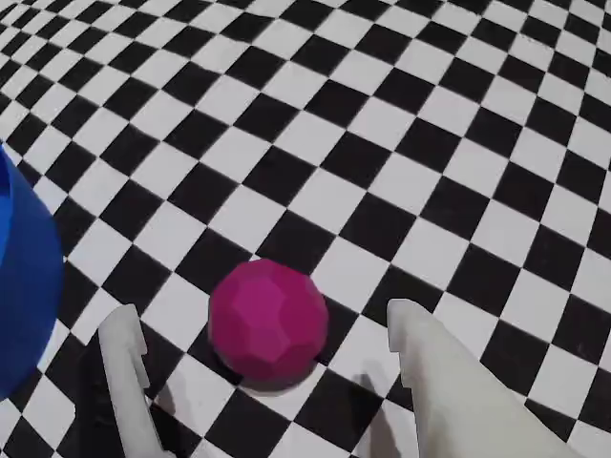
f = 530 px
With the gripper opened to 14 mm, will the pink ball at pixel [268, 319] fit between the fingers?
No
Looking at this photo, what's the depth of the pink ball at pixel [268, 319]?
129 mm
